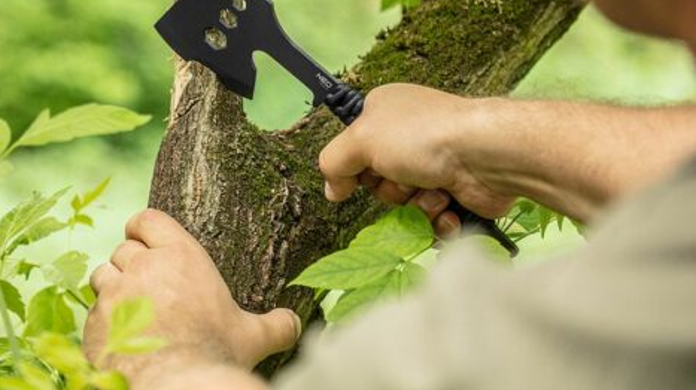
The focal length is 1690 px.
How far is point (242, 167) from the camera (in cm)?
104.4
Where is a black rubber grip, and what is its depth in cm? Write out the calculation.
Location: (468, 219)
Opposite edges: (331, 91), (514, 255)
Span in the image = √((514 − 331)² + (255 − 91)²) = 246 px
Real span ≈ 15.0 cm
Depth = focal length × real span ÷ span in the image = 1690 × 15.0 ÷ 246 = 103.0 cm
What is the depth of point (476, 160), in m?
1.00
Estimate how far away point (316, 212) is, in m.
1.06
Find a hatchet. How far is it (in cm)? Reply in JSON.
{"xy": [251, 30], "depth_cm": 102.9}
